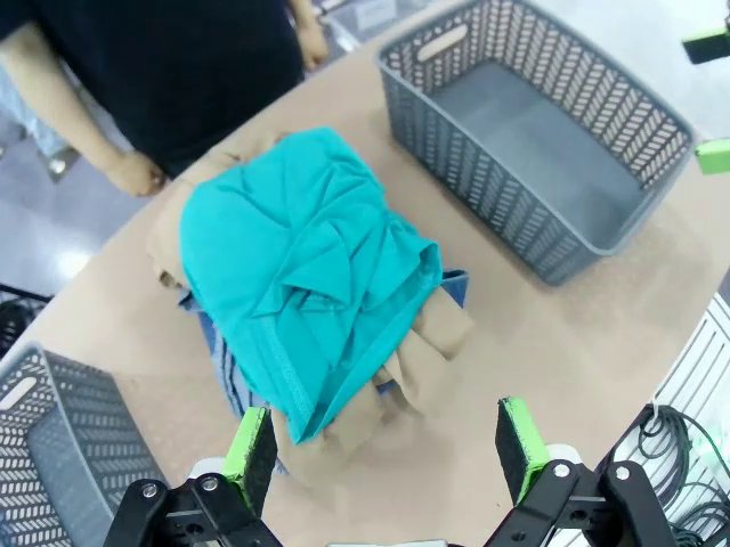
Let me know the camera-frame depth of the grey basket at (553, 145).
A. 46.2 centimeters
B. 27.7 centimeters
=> A. 46.2 centimeters
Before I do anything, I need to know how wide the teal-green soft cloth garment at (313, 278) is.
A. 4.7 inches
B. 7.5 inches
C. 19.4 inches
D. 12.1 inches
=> B. 7.5 inches
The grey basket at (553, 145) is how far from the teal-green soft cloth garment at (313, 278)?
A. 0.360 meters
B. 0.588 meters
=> A. 0.360 meters
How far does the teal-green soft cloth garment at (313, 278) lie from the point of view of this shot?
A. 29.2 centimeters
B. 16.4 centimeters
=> A. 29.2 centimeters
